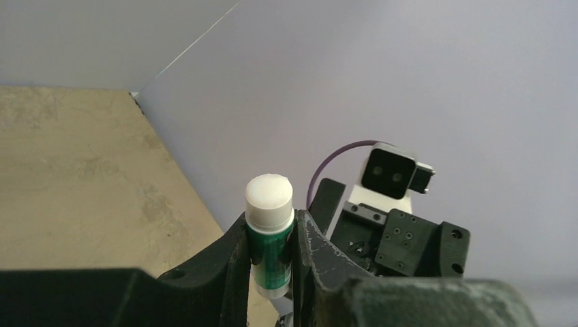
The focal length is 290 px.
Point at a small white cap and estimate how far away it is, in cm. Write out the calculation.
Location: (270, 189)
Edges: (269, 174), (269, 233)
Apparent span = 233 - 174 = 59 px
True span ≈ 2.3 cm
Depth = focal length × true span / apparent span = 290 × 2.3 / 59 = 11.3 cm
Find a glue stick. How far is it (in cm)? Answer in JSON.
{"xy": [270, 214], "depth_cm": 10.8}
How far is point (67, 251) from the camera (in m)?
0.429
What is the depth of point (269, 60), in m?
0.688
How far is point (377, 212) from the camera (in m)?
0.257
